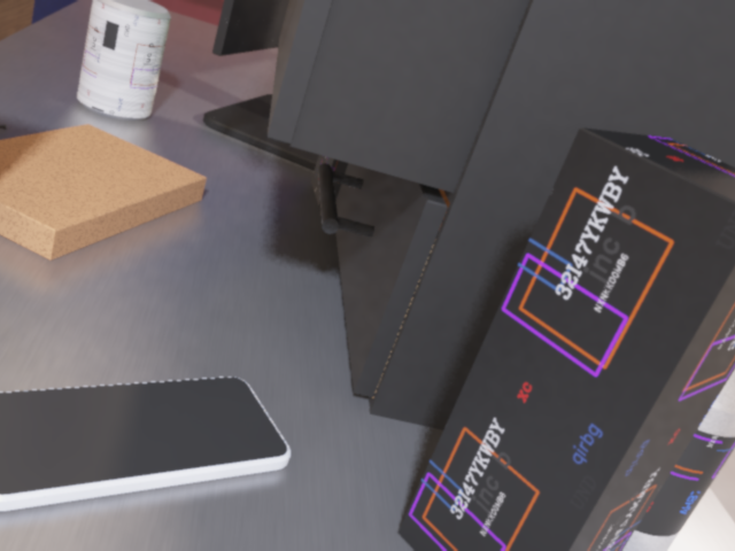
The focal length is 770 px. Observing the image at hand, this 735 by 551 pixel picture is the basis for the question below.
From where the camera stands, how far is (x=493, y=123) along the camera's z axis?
14.86 inches

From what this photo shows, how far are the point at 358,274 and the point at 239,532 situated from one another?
0.224 m

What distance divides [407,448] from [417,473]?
0.067 ft

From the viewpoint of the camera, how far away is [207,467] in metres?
0.355

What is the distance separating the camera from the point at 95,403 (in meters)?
0.369

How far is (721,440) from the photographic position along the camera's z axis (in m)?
0.382

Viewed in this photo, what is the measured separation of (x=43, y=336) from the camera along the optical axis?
0.415 metres

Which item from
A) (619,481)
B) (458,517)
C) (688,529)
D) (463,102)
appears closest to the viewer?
(619,481)

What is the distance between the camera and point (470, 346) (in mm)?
434

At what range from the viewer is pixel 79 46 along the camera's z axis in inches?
37.96

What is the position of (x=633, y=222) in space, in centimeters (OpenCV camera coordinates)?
(9.4, -1.9, 27.3)

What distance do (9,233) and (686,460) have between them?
16.62 inches

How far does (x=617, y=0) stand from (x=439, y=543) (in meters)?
0.263

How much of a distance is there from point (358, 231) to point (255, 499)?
0.208m

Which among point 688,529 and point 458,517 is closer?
point 458,517

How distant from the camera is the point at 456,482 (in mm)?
339

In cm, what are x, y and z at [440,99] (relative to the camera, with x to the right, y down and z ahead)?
(3.6, -8.7, 37.9)

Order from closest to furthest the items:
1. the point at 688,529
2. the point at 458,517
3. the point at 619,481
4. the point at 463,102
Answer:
1. the point at 619,481
2. the point at 458,517
3. the point at 463,102
4. the point at 688,529

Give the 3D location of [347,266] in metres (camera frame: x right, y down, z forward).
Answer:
(-0.015, -0.006, 0.572)

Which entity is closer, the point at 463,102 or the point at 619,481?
the point at 619,481

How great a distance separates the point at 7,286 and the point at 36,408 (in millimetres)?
123

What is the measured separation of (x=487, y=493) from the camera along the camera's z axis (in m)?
0.328
